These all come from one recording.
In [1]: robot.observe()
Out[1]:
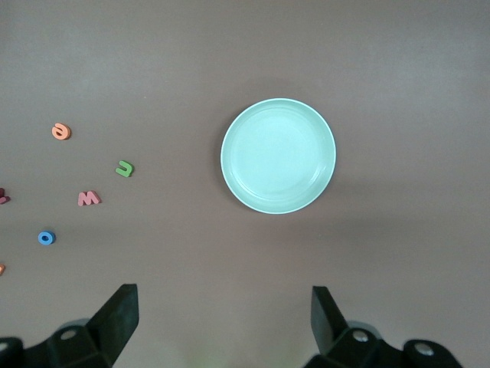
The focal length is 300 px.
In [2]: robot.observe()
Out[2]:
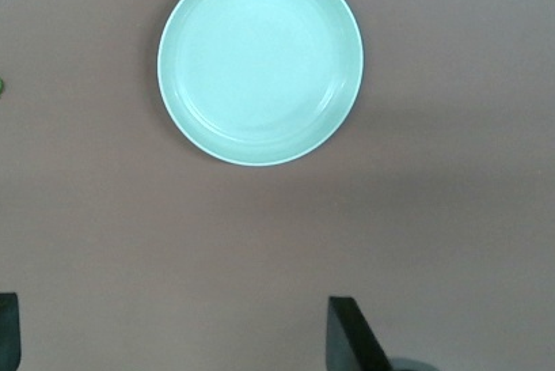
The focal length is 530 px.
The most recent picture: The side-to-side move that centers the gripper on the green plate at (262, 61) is 6.4 cm right.
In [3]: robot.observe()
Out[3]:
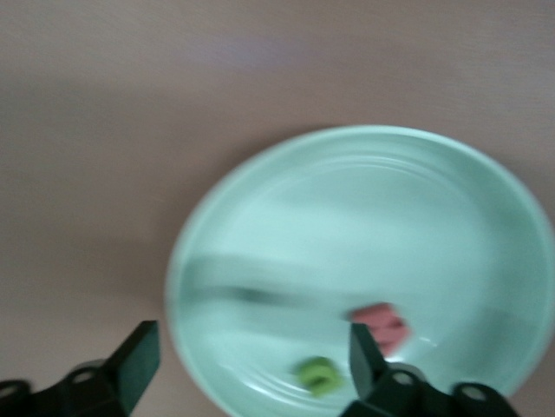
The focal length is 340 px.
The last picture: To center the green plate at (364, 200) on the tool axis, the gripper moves 5.5 cm right and 6.3 cm up.
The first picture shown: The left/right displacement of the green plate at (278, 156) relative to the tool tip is 7.0 cm right.
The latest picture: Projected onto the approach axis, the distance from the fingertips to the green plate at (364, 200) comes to 1.8 cm.
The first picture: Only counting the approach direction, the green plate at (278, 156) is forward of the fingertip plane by 37.1 cm.
